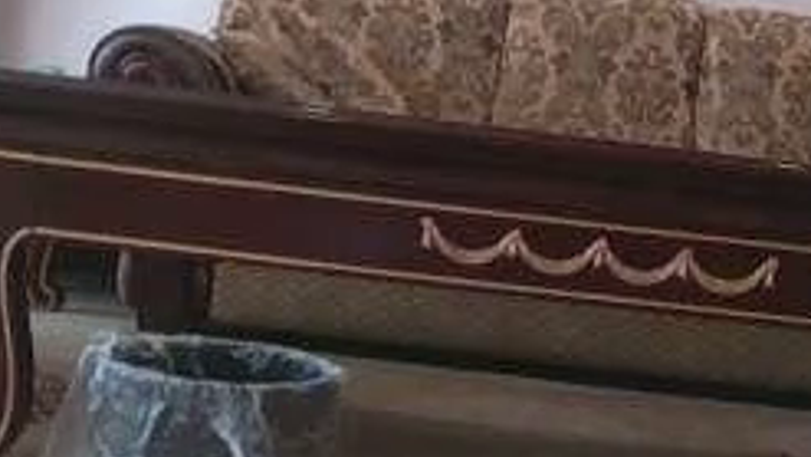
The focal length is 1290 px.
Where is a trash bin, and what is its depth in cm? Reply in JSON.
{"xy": [198, 422], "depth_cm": 106.5}
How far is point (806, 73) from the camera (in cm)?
336.9
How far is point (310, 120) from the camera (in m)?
1.540
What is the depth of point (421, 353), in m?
2.826
